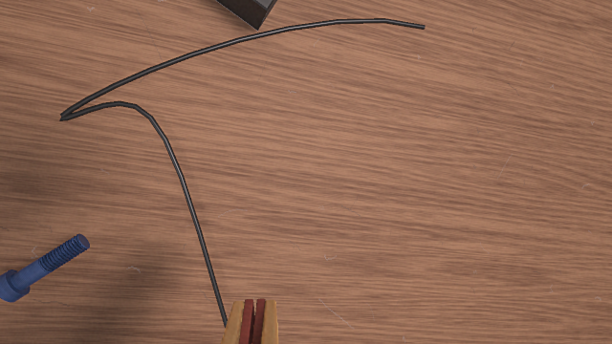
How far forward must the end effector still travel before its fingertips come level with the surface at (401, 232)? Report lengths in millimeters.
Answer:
Around 128 mm forward.
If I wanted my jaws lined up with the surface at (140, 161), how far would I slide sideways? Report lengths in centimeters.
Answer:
Approximately 7.6 cm left.
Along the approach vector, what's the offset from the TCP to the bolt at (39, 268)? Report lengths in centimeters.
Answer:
That'd be 7.2 cm.
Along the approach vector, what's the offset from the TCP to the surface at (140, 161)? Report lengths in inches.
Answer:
4.5 in.
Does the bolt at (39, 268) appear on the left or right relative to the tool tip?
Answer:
The bolt at (39, 268)? left.
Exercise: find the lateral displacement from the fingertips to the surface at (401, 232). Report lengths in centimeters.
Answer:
For the surface at (401, 232): 8.4 cm right.
